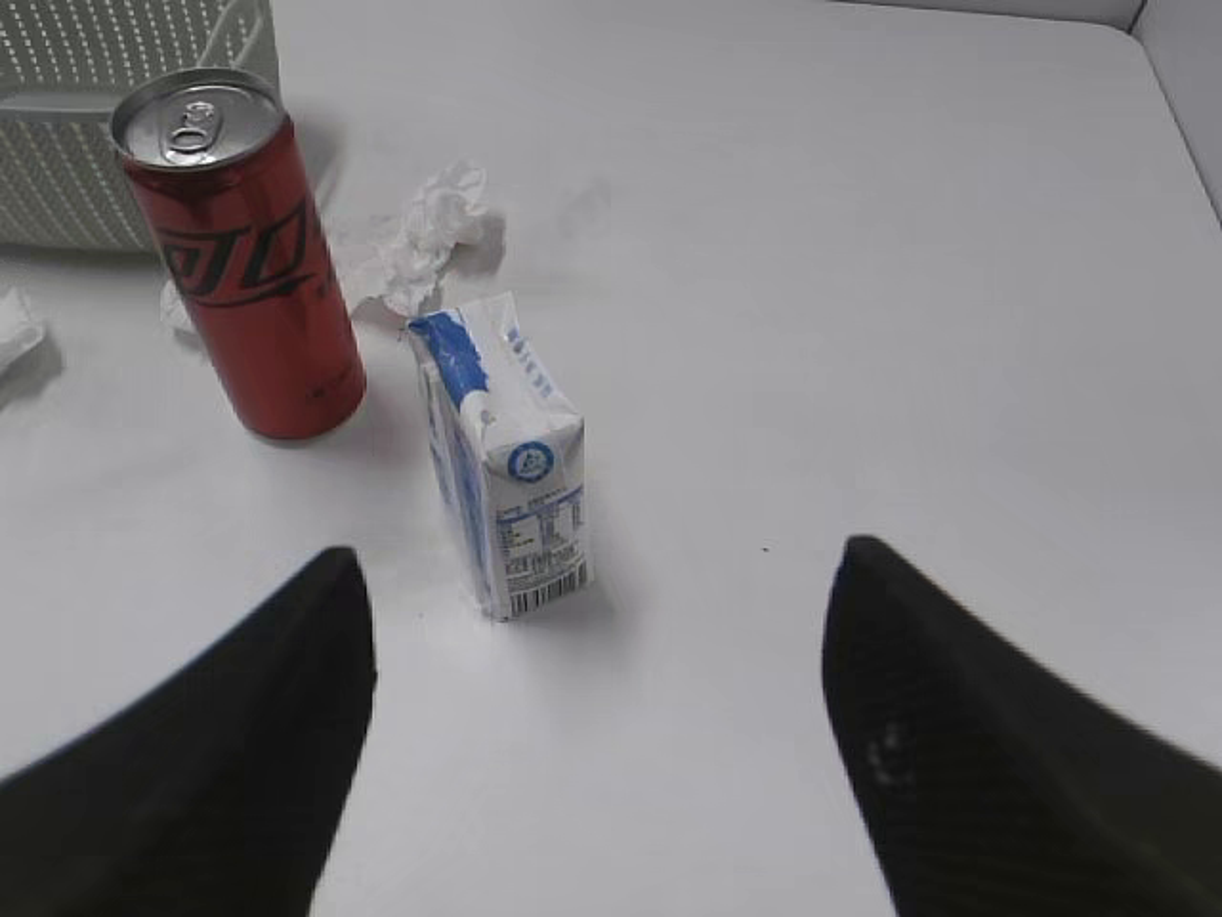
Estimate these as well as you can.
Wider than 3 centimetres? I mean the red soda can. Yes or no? Yes
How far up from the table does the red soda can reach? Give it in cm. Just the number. 14
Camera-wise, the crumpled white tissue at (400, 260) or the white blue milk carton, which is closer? white blue milk carton
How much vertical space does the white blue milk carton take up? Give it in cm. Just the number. 10
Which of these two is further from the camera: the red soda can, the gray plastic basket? gray plastic basket
